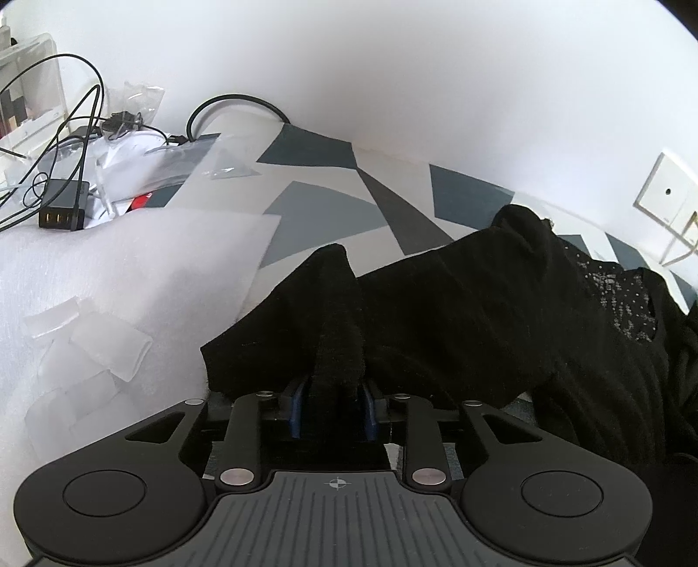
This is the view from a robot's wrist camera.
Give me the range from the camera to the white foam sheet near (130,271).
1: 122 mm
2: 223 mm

2: 223 mm

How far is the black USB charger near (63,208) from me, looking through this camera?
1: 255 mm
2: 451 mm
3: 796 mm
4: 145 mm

1: 255 mm

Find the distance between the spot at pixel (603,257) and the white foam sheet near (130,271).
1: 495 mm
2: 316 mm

1: 495 mm

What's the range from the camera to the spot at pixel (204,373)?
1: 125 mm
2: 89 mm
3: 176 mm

3: 176 mm

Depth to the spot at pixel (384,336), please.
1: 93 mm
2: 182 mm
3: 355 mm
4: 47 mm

2: 182 mm

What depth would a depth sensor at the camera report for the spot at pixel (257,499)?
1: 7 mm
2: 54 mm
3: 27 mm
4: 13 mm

2: 54 mm

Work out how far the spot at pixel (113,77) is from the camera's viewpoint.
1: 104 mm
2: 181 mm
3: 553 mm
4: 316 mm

4: 316 mm

